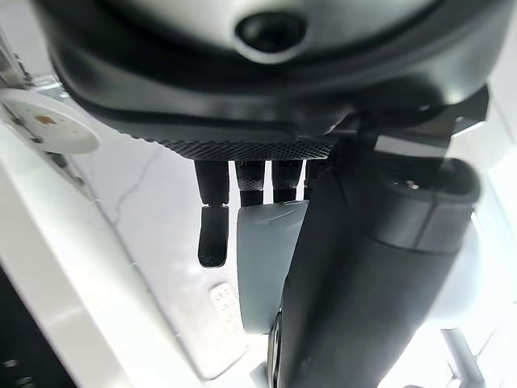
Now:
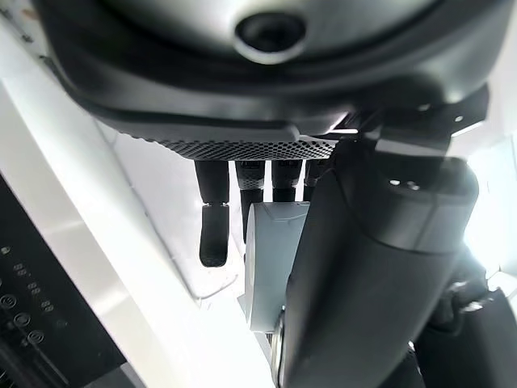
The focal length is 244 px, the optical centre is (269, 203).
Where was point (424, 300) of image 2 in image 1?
on the gripper
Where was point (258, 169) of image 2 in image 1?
on the gripper
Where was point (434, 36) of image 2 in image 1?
on the gripper
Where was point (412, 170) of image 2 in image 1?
on the gripper
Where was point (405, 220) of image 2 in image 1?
on the gripper
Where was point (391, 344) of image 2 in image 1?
on the gripper
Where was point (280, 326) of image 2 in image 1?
on the gripper
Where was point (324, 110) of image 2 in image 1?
on the gripper
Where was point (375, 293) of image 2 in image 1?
on the gripper
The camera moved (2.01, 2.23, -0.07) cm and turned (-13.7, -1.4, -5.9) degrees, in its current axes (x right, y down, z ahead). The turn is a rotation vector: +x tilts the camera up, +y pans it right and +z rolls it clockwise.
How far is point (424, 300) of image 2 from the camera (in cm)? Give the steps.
Same point in image 1: it moves with the camera, so can't triangulate
Depth by eye ≈ 6.1 cm
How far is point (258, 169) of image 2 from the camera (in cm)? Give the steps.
Same point in image 1: it moves with the camera, so can't triangulate
Depth by eye ≈ 15.4 cm
